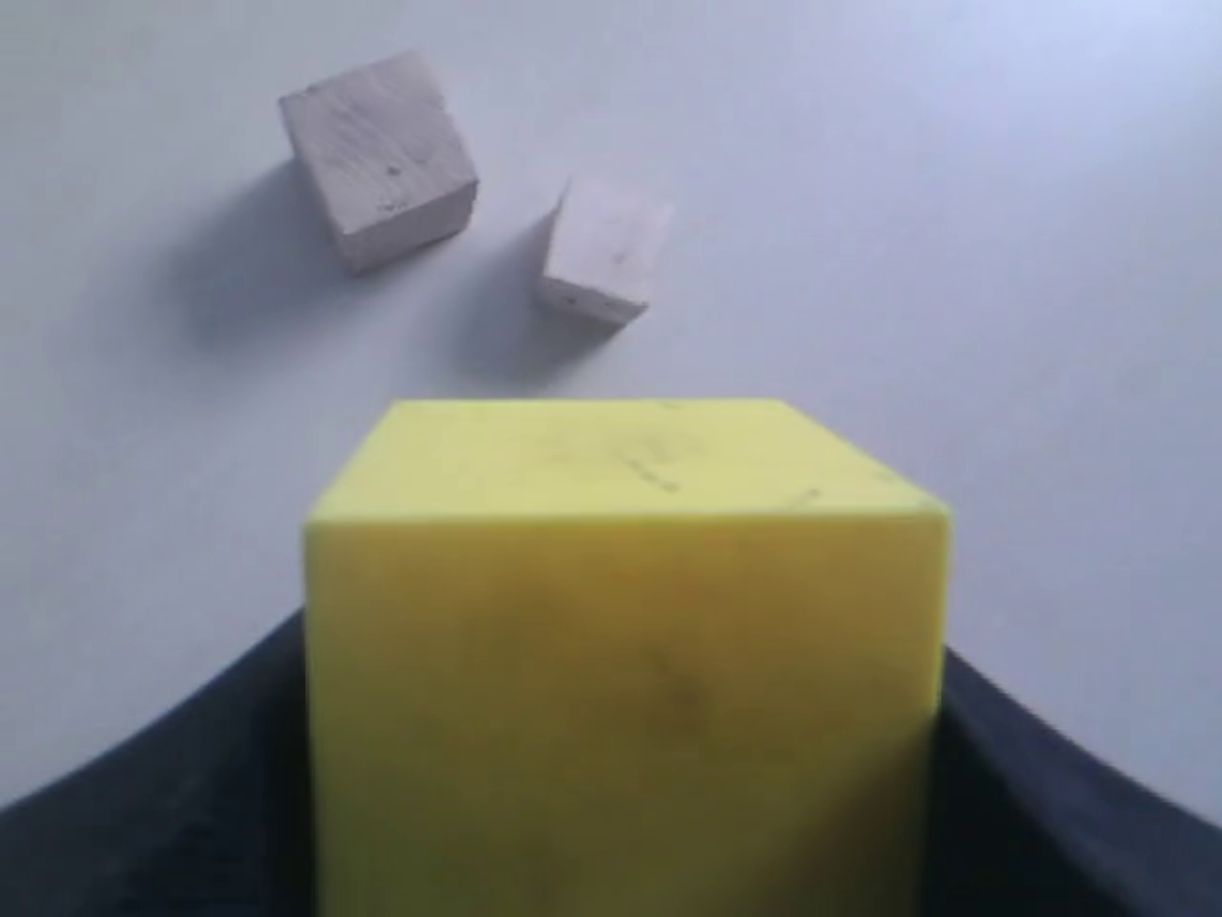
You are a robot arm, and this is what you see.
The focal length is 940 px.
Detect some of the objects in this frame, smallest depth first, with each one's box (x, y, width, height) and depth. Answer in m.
1. white wooden block: [281, 52, 198, 221]; 0.309 m
2. white wooden block: [540, 180, 134, 145]; 0.334 m

